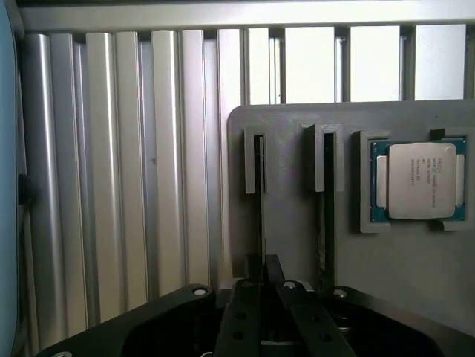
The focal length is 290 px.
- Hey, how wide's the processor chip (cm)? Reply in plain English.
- The real-world width of the processor chip is close to 3.8 centimeters.
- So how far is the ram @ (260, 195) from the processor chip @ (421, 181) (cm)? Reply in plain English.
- The straight-line distance between the ram and the processor chip is 8.8 centimeters.
